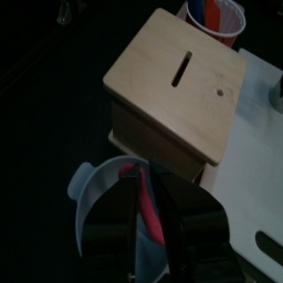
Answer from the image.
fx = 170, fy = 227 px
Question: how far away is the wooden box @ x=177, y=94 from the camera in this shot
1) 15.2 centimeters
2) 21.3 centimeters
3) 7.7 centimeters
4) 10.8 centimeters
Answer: 2

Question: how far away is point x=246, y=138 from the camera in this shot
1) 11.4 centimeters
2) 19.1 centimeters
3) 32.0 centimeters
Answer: 3

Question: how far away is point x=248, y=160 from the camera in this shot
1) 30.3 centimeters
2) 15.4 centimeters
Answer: 1

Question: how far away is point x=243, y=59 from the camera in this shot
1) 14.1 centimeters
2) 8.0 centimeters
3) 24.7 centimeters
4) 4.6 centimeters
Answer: 3

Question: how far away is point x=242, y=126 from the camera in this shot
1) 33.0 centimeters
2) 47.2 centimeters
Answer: 1

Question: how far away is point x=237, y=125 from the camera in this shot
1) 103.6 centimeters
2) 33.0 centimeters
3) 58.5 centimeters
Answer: 2

